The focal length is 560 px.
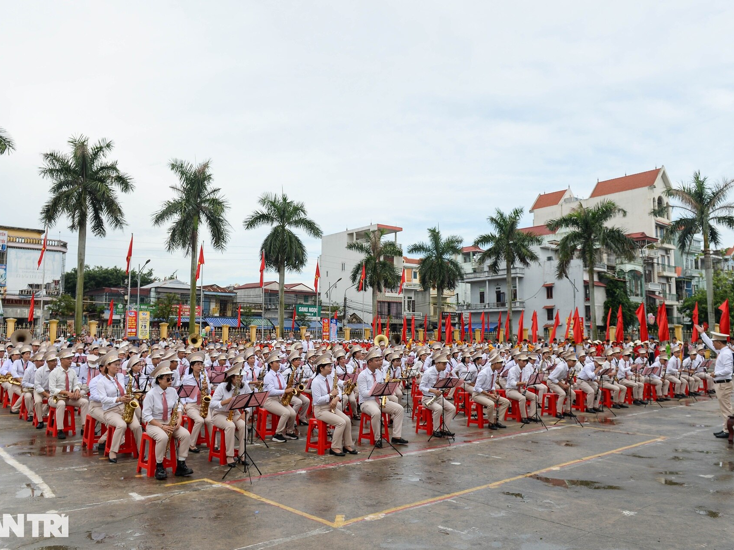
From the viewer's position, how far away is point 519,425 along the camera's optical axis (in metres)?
14.0

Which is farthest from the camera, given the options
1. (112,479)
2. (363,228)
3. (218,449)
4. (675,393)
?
(363,228)

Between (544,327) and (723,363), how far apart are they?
147ft

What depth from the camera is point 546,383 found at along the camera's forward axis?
15535 millimetres

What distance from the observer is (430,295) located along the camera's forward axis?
72.4 m

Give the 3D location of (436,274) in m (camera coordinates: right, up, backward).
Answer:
(6.33, 0.02, -50.75)

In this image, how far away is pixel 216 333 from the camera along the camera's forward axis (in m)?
44.6

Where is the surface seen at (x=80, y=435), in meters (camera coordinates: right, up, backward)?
(-6.18, -3.47, -12.11)

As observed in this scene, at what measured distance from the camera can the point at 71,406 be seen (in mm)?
11995

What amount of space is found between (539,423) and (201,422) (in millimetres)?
8800

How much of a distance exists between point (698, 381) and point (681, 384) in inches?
47.0

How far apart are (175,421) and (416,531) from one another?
428cm

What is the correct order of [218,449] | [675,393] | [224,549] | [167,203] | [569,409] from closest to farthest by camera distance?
[224,549] < [218,449] < [569,409] < [675,393] < [167,203]

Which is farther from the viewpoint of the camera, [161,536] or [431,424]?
[431,424]

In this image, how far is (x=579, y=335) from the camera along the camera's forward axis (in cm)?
3304

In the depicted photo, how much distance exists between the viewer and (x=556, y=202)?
69331 mm

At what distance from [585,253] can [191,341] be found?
32669 mm

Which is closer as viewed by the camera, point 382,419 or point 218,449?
point 218,449

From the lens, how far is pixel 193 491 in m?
7.88

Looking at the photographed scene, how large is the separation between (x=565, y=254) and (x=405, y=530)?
123 ft

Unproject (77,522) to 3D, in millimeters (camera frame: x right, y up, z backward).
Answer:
(-3383, -2895, -6552)

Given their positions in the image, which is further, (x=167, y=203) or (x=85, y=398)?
(x=167, y=203)

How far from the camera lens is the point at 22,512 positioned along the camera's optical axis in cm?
689
